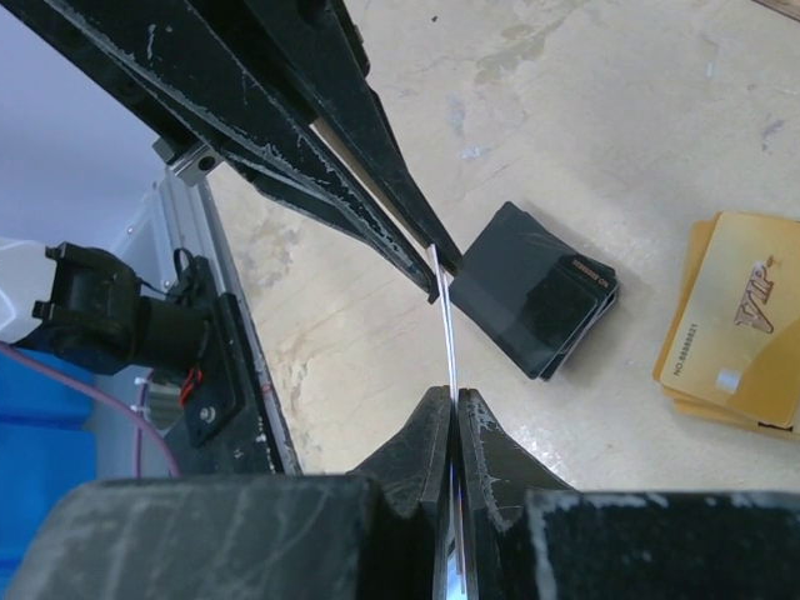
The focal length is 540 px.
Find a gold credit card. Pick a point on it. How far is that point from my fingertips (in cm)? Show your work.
Where the fingertips would meet: pixel (456, 403), depth ~ 14.8 cm
Gold credit card: pixel (743, 346), depth ~ 23.2 cm
Forward = object depth - fingertip depth = 23.2 - 14.8 = 8.4 cm
Right of the fingertips ~ 12.2 cm
Down from the fingertips ~ -0.9 cm
Total distance = sqrt(forward**2 + right**2 + down**2) = sqrt(8.4**2 + 12.2**2 + (-0.9)**2) = 14.8 cm
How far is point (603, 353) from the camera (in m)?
0.29
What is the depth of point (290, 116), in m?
0.14
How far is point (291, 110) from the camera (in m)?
0.14
